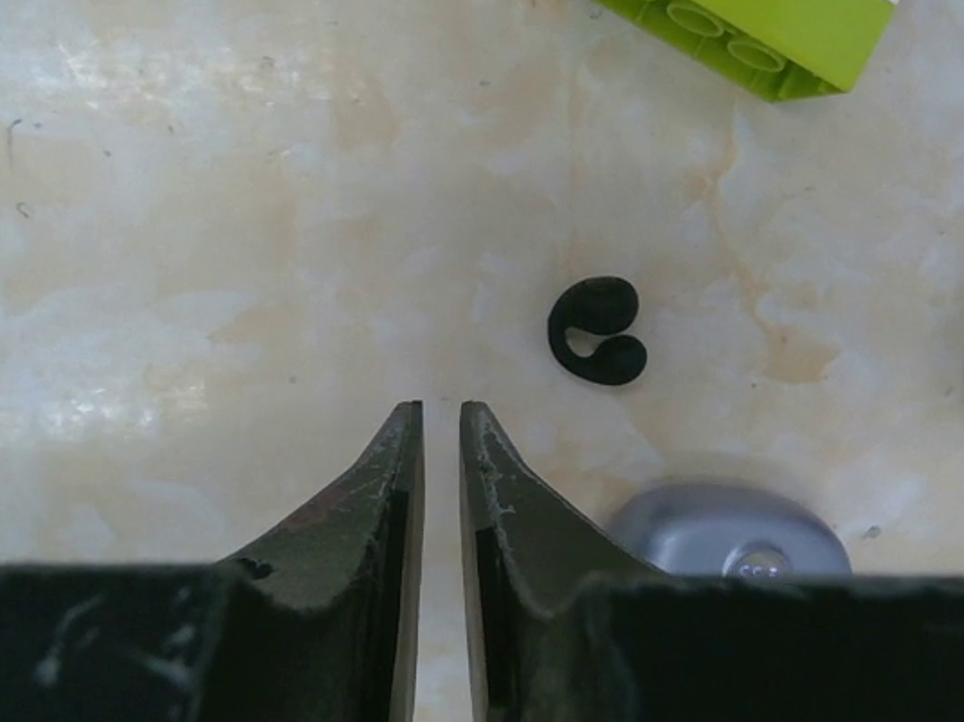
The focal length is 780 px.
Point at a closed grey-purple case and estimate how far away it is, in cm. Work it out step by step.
Position in the image: (727, 528)
Edges: (606, 524), (833, 531)
Span in the image = √((833 - 606)² + (531 - 524)²) = 227 px
Actual span ≈ 5.6 cm
Depth = focal length × actual span / span in the image = 780 × 5.6 / 227 = 19.2 cm
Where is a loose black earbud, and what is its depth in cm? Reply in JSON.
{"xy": [597, 328], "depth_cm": 18.6}
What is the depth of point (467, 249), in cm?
18.5
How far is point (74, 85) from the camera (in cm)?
16.7
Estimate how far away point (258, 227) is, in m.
0.177
